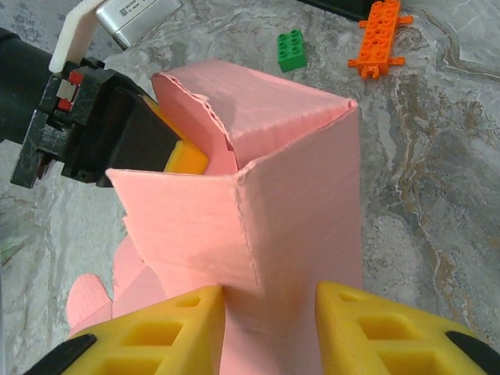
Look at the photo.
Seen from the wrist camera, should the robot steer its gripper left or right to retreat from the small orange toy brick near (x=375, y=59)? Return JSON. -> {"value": "left"}
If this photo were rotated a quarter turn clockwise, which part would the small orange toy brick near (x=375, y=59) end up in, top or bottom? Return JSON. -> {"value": "bottom"}
